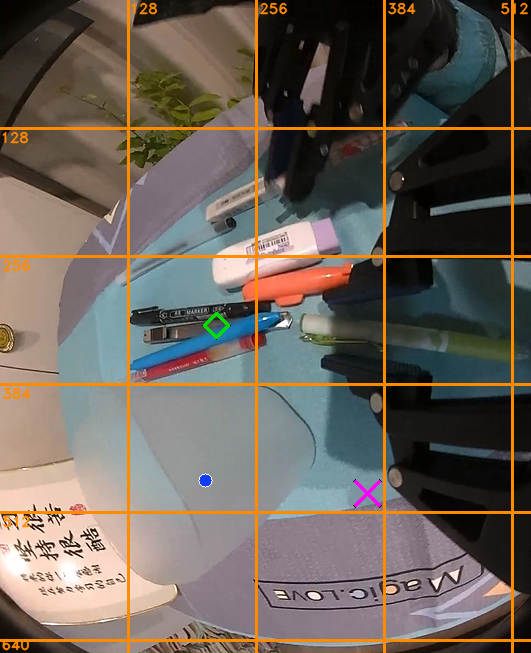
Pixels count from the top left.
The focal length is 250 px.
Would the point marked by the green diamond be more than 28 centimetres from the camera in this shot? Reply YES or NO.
NO
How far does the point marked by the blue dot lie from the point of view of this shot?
5.3 centimetres
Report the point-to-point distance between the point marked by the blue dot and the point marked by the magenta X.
9.9 centimetres
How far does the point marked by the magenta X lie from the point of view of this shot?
10.3 centimetres
